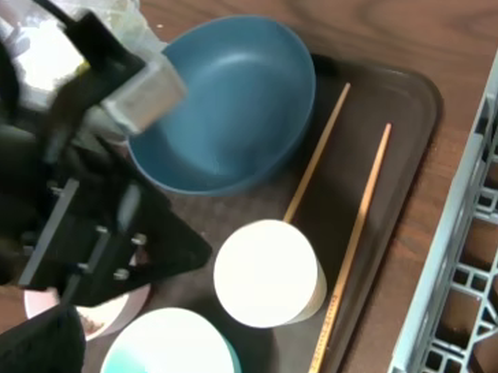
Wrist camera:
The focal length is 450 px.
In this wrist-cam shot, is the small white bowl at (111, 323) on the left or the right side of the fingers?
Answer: For the small white bowl at (111, 323), it's left.
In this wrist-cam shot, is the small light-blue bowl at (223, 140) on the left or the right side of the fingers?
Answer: For the small light-blue bowl at (223, 140), it's left.
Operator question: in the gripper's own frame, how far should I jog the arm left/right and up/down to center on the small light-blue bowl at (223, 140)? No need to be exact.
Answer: Move the gripper 8 cm to the left and 9 cm down.
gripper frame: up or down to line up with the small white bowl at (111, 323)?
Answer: To aim directly at the small white bowl at (111, 323), the end effector must shift, in its own frame, down.
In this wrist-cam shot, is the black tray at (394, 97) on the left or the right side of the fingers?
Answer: For the black tray at (394, 97), it's right.
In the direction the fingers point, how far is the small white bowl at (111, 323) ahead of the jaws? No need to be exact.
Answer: Something like 23 cm.
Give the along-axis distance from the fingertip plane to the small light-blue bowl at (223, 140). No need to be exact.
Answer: Close to 37 cm.
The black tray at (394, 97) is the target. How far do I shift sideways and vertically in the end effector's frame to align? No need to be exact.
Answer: The sideways and vertical offset from the gripper's axis to the black tray at (394, 97) is 10 cm to the right and 4 cm down.
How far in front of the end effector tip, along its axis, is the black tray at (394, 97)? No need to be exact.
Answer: 36 cm or so.
